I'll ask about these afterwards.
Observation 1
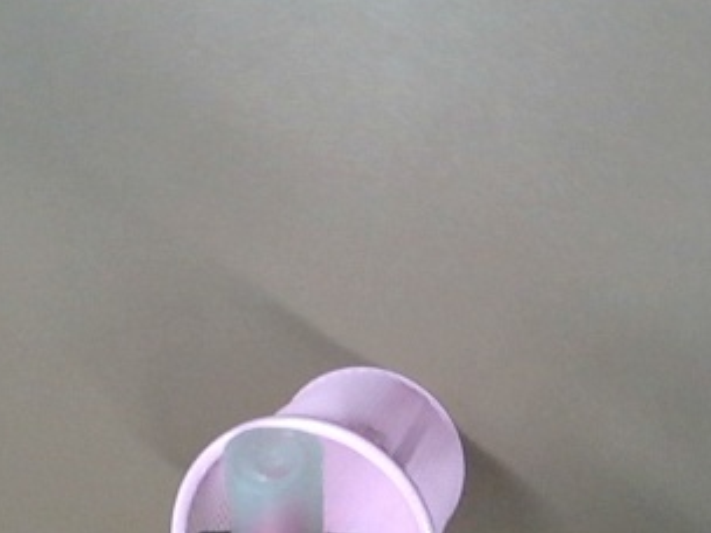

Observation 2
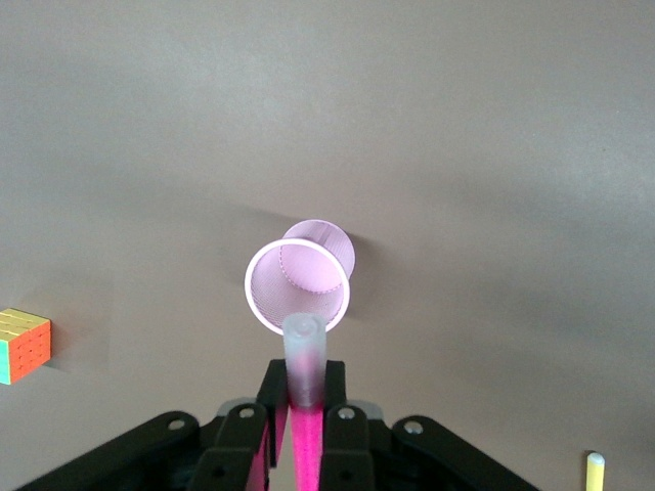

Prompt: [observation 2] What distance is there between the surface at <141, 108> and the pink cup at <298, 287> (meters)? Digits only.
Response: 0.247

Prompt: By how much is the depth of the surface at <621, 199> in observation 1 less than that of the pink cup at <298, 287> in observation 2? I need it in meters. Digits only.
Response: 0.084

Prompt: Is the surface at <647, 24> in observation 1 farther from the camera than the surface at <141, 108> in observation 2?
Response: No.

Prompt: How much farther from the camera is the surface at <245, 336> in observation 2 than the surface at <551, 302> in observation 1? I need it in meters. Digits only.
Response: 0.110

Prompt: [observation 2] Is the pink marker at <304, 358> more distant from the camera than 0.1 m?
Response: Yes.

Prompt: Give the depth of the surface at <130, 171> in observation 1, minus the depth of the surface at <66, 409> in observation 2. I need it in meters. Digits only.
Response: -0.146

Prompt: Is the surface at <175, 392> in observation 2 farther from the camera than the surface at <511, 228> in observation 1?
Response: Yes.

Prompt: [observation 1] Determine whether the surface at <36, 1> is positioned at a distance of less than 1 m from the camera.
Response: Yes.

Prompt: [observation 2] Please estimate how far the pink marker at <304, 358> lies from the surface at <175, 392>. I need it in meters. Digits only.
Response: 0.433

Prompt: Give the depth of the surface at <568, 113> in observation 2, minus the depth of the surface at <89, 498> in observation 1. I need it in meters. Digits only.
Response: -0.066

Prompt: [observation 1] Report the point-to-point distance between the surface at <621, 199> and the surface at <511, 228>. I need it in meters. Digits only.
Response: 0.042

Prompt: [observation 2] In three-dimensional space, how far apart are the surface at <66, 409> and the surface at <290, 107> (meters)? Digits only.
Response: 0.506

